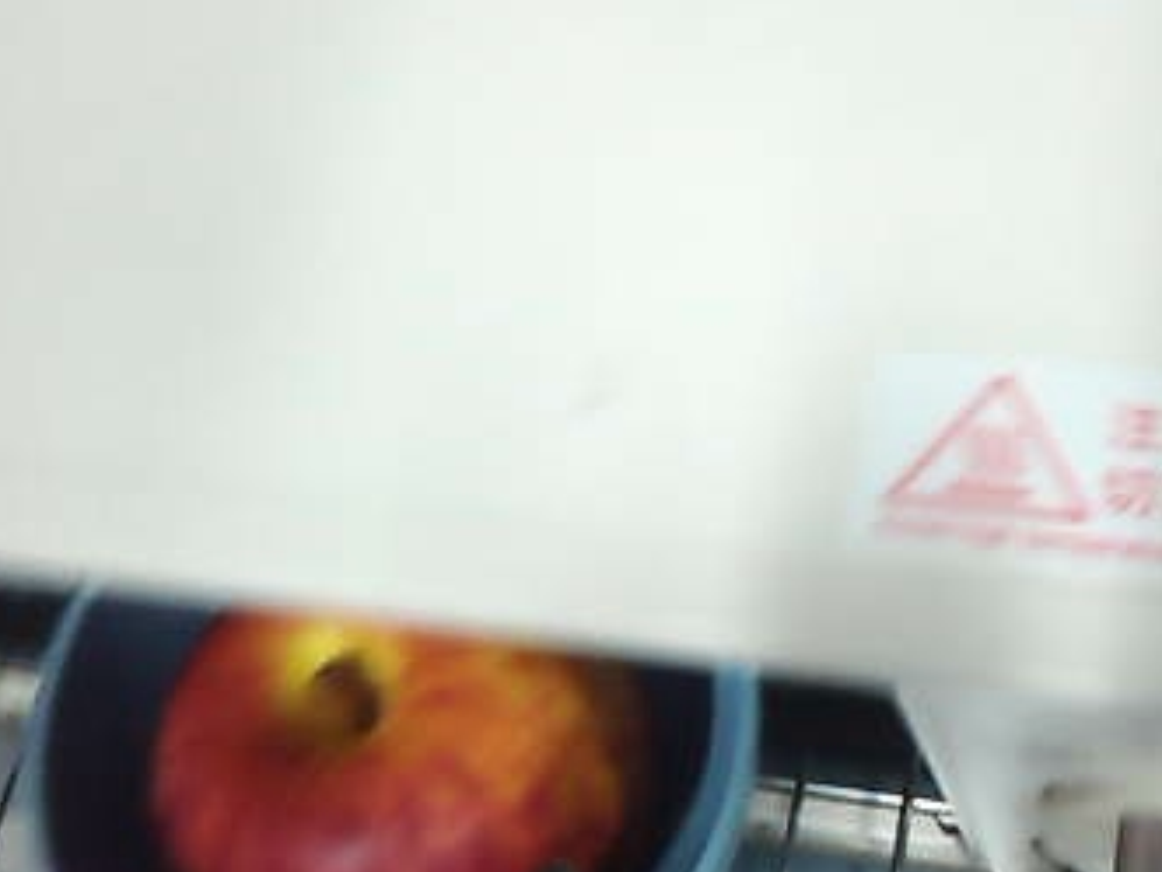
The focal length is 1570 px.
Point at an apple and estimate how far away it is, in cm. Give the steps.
Location: (365, 782)
Endpoints: (152, 762), (621, 841)
Apparent size = √((621 - 152)² + (841 - 762)²) = 476 px
True size ≈ 7.5 cm
Distance from the camera = focal length × true size / apparent size = 1570 × 7.5 / 476 = 24.7 cm
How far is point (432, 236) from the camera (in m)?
0.18
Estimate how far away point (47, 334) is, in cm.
18.5
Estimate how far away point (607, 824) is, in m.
0.25
